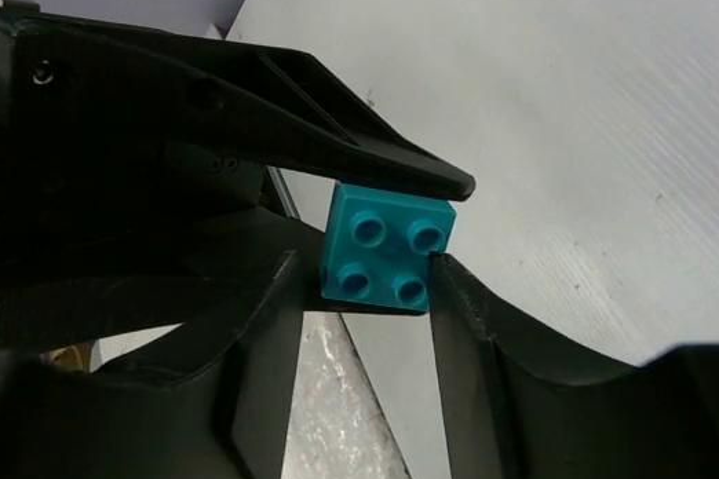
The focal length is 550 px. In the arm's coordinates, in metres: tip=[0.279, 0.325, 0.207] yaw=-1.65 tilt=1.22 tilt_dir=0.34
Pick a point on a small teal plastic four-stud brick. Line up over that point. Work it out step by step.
Small teal plastic four-stud brick: pixel (386, 249)
Where the gripper would land: (364, 262)
Error right in the picture ≈ 0.006 m
Error up in the picture ≈ 0.003 m
Picture right, in the arm's axes = (cos(yaw), sin(yaw)) = (cos(-1.65), sin(-1.65)) = (-0.079, -0.997)
Picture up, in the arm's axes = (-sin(yaw), cos(yaw)) = (0.997, -0.079)
Move = error right × picture right + error up × picture up = 0.006 × (-0.079, -0.997) + 0.003 × (0.997, -0.079) = (0.003, -0.006) m
New position = tip + move = (0.279, 0.325) + (0.003, -0.006) = (0.282, 0.319) m
Distance to move = √(0.003² + (-0.006)²) = 0.007 m
Lined up before moving (within 0.02 m)? 0.007 < 0.02, so yes
